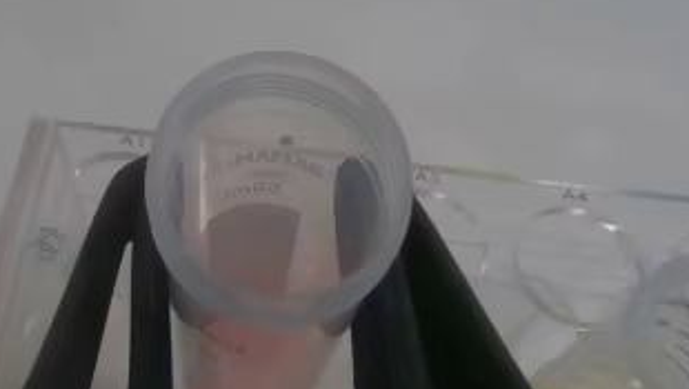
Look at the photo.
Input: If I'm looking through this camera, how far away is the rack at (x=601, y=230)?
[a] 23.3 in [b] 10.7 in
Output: b
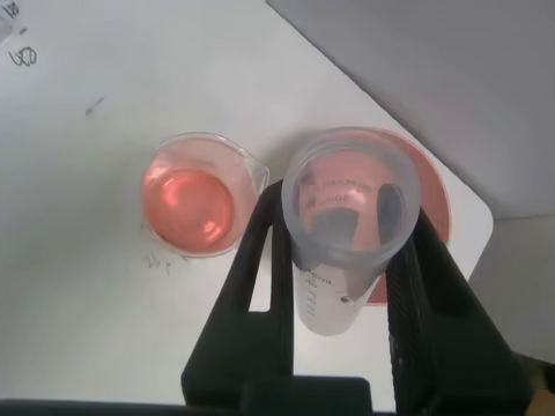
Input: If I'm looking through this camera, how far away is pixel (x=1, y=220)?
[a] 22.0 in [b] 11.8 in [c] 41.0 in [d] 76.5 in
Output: b
